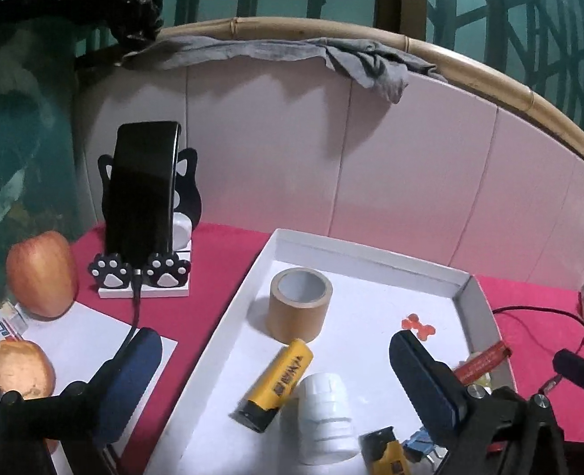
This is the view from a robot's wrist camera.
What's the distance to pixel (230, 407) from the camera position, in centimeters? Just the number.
16.8

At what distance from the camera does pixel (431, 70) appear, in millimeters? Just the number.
265

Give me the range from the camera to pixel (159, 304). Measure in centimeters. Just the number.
24.4

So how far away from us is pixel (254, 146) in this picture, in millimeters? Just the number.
323

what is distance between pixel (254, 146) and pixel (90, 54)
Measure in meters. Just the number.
0.283

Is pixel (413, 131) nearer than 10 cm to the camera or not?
No

